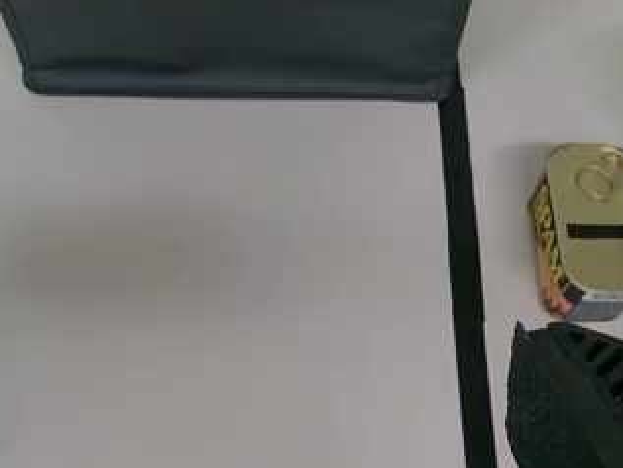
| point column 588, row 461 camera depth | 3.3 in |
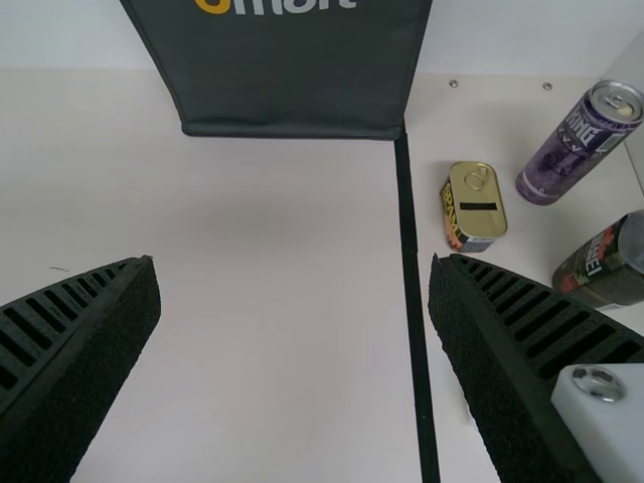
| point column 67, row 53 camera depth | 22.2 in |
